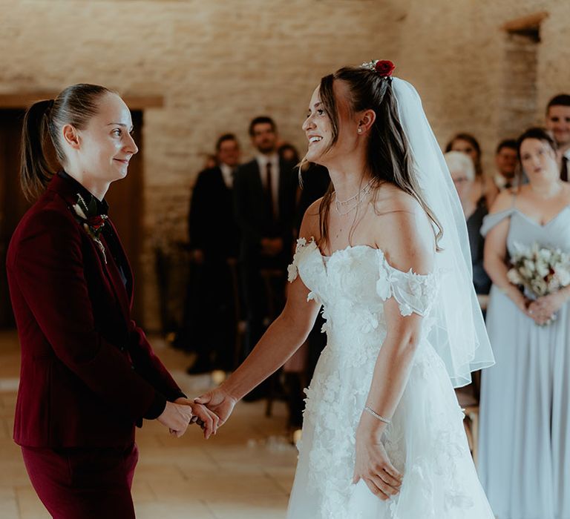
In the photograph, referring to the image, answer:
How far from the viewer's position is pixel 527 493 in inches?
161

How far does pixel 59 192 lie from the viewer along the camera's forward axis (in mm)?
2025

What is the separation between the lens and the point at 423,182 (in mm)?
2432

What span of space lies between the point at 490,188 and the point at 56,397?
534cm

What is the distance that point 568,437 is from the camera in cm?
400

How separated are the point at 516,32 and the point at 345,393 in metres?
6.01

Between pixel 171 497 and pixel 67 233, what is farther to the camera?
pixel 171 497

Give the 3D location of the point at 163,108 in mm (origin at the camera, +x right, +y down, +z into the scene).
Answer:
(-1374, -1710, 10117)

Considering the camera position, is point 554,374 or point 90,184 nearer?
point 90,184

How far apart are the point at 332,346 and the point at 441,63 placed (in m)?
6.96

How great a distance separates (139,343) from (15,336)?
8.21 meters

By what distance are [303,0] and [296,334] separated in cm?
840

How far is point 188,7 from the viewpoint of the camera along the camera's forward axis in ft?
33.0

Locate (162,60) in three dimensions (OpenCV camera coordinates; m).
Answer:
(-1.38, -2.25, 10.08)

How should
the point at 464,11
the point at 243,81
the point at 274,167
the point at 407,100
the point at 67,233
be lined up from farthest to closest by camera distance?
1. the point at 243,81
2. the point at 464,11
3. the point at 274,167
4. the point at 407,100
5. the point at 67,233

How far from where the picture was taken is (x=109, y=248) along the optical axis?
85.4 inches

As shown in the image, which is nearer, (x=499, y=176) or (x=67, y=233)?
(x=67, y=233)

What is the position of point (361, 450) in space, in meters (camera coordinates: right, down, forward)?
(0.18, 0.46, 2.13)

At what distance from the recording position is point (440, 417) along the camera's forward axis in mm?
2240

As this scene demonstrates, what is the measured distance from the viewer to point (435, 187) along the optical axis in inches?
98.0

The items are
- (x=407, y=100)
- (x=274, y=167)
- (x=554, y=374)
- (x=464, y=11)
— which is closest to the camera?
(x=407, y=100)

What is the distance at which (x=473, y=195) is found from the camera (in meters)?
5.72

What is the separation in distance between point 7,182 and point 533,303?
7.56 meters
